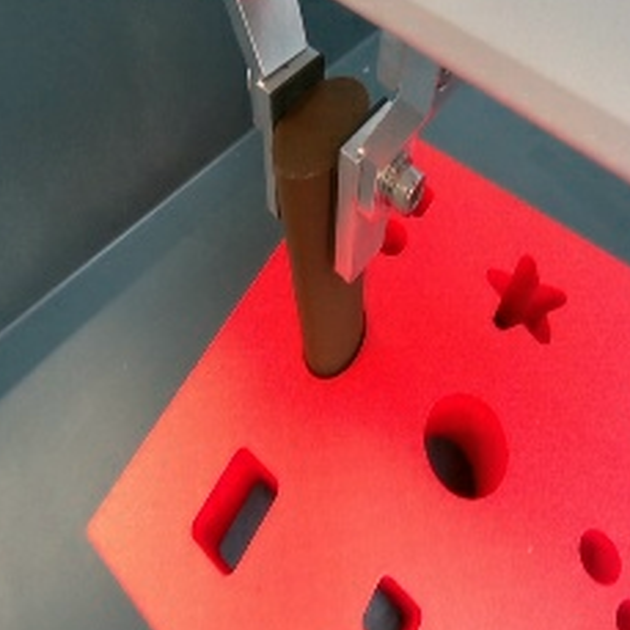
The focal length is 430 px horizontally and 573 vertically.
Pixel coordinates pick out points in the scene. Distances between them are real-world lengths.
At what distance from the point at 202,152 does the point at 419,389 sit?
0.211 meters

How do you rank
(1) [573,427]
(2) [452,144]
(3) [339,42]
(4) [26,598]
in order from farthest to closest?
(3) [339,42]
(2) [452,144]
(4) [26,598]
(1) [573,427]

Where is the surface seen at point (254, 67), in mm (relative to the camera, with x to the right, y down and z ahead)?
(-18, -56, 127)

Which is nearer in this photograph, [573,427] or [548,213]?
[573,427]

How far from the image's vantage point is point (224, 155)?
32.4 cm

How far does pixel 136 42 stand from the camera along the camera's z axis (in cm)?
26.0

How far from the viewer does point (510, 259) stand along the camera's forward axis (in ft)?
0.723

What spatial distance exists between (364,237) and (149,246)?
0.683 feet

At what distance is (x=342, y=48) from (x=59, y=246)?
245mm

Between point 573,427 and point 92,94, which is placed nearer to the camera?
point 573,427

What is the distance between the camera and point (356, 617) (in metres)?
0.164

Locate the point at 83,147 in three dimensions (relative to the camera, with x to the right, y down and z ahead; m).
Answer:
(-0.146, -0.080, 0.264)

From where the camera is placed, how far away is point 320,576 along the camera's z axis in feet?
0.558

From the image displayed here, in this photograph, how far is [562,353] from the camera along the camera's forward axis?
0.657 ft

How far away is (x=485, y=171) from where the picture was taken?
30.6cm

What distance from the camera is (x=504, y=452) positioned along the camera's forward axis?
7.38 inches

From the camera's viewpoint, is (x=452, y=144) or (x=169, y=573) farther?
(x=452, y=144)

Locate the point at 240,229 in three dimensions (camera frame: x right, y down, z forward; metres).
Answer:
(-0.052, -0.044, 0.297)

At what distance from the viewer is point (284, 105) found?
13.1 centimetres

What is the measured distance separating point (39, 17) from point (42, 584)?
0.747 feet

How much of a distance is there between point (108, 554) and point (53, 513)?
79 mm

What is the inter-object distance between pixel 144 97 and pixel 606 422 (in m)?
0.290

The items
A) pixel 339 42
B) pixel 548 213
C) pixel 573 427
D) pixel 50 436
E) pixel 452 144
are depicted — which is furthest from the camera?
pixel 339 42
